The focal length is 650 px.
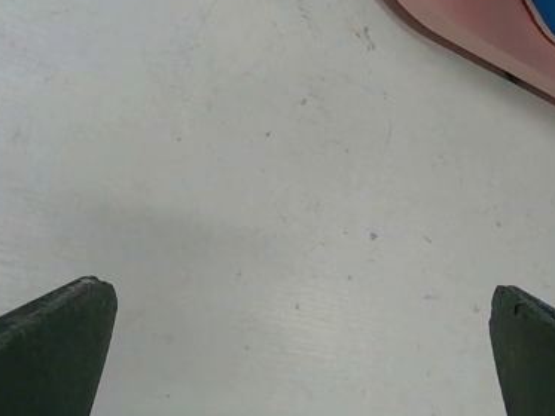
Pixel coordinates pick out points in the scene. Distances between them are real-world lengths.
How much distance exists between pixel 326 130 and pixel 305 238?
0.067 meters

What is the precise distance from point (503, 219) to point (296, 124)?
178 millimetres

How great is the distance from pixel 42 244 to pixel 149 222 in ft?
0.157

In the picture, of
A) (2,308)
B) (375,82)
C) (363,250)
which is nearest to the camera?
(2,308)

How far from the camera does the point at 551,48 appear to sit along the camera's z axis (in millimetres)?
474

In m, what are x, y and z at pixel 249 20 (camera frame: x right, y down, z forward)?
(-0.015, -0.102, 0.353)

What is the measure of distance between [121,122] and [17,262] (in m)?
0.078

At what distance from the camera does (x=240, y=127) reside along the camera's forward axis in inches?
13.20

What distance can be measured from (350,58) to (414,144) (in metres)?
0.068

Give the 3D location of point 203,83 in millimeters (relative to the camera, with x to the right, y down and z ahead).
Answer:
(-37, -62, 328)

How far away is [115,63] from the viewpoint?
30.4 cm

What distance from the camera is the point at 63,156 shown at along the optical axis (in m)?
0.281

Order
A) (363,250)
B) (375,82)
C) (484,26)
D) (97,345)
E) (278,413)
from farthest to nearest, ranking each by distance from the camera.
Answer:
(484,26) → (375,82) → (363,250) → (278,413) → (97,345)

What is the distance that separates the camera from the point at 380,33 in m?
0.411

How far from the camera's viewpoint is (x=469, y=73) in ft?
1.496

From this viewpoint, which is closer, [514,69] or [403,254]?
[403,254]

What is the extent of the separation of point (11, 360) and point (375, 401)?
0.889 feet

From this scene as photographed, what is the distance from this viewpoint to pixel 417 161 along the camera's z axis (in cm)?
40.5

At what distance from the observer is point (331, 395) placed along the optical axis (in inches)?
12.96

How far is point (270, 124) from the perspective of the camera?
34.5 cm

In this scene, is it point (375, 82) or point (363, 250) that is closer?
point (363, 250)

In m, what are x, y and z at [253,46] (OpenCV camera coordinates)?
(-0.012, -0.087, 0.351)

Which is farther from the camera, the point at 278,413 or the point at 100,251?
the point at 278,413
